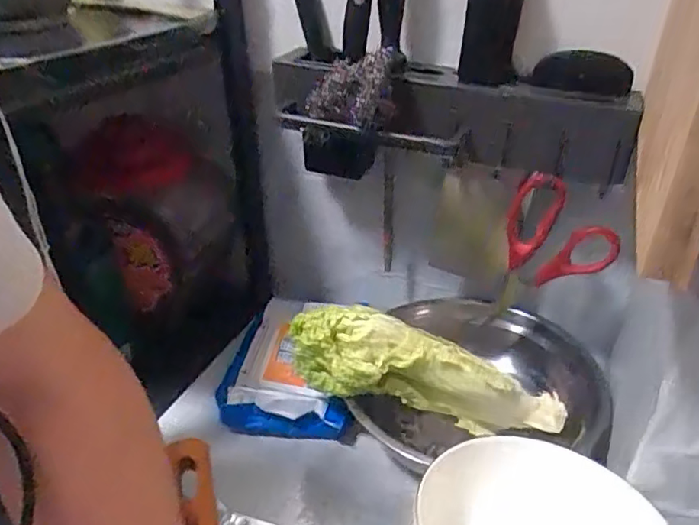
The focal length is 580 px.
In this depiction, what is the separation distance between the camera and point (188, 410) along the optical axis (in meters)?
0.57

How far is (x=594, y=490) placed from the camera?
1.125ft

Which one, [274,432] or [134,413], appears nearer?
[134,413]

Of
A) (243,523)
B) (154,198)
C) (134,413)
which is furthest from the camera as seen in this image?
(154,198)

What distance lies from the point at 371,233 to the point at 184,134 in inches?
8.69

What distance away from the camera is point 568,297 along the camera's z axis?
22.70 inches

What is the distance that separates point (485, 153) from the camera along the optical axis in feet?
1.53

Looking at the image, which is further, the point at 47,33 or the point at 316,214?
the point at 316,214

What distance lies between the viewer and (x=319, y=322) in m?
0.46

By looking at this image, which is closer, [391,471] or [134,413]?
[134,413]

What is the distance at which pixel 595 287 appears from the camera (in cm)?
55.5

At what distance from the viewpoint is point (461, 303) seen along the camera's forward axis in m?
0.59

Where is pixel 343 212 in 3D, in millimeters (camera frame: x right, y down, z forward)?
(-6, -51, 599)

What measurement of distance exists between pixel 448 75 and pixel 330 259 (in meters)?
0.26

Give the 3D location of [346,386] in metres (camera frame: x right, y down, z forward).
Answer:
(-0.003, 0.098, 0.453)

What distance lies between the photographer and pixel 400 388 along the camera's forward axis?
478 millimetres

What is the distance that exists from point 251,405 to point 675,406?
0.33m

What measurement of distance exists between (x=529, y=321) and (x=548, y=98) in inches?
8.51

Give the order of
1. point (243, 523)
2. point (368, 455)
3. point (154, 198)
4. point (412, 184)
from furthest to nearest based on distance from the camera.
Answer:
point (154, 198)
point (412, 184)
point (368, 455)
point (243, 523)

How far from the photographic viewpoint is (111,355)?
33.3cm

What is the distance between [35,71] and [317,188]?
0.886 ft

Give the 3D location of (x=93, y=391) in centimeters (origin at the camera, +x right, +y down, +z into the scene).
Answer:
(-14.0, 7.1, 32.4)

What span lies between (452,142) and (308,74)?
13.9 cm
